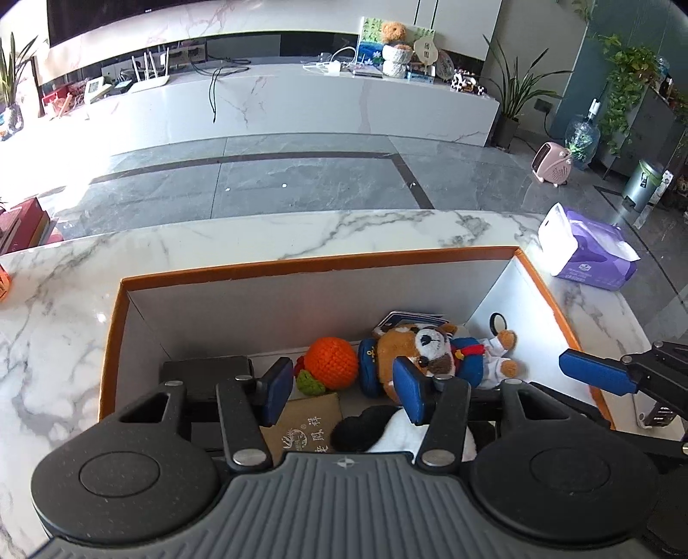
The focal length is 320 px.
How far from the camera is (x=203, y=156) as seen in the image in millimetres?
1227

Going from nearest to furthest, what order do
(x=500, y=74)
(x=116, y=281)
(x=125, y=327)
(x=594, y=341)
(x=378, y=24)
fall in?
(x=125, y=327)
(x=116, y=281)
(x=594, y=341)
(x=378, y=24)
(x=500, y=74)

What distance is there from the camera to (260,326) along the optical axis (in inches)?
9.27

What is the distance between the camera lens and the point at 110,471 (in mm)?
46

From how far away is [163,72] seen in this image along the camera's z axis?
1.12 meters

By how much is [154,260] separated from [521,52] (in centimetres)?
218.4

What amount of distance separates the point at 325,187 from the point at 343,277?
3.329ft

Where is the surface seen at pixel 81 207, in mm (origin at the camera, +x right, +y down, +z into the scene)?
(-1118, -341, 988)

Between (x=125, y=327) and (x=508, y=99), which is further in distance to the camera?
(x=508, y=99)

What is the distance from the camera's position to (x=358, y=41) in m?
1.29

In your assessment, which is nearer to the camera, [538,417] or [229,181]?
[538,417]

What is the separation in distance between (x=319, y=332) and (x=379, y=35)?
5.435 ft

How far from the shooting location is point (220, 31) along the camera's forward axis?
1.10 m

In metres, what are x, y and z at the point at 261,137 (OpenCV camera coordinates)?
(-0.389, -0.704, 1.362)

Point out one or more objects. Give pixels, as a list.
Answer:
- white marble table (65, 327)

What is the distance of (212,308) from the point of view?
20.6 cm

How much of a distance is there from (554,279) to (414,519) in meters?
0.46

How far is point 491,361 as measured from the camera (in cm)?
23.7
